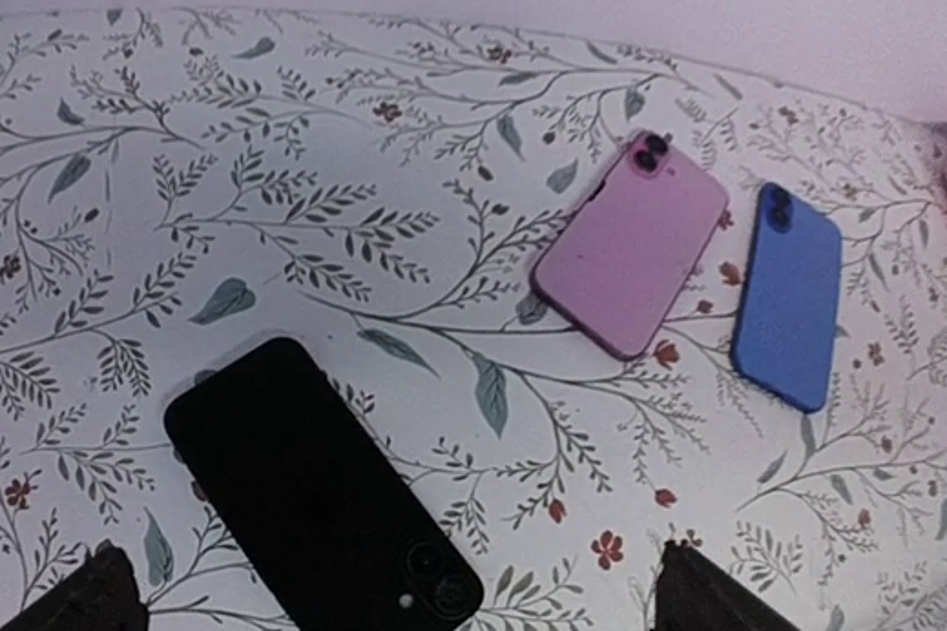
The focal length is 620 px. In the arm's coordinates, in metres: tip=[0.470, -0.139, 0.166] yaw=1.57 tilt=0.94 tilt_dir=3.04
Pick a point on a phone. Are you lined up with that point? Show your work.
Phone: pixel (367, 575)
Going straight down, the gripper lands at: (342, 581)
Offset right in the picture ~ 0.010 m
Offset up in the picture ~ 0.003 m
Picture right, in the arm's axes = (cos(yaw), sin(yaw)) = (cos(1.57), sin(1.57)) = (0.001, 1.000)
Picture up, in the arm's axes = (-sin(yaw), cos(yaw)) = (-1.000, 0.001)
Move = offset right * picture right + offset up * picture up = 0.010 * (0.001, 1.000) + 0.003 * (-1.000, 0.001) = (-0.003, 0.010) m
Target = tip + move = (0.470, -0.139) + (-0.003, 0.010) = (0.467, -0.129) m
Length of the move = sqrt((-0.003)**2 + 0.010**2) = 0.010 m
Lined up (within 0.02 m)? 0.010 < 0.02, so yes
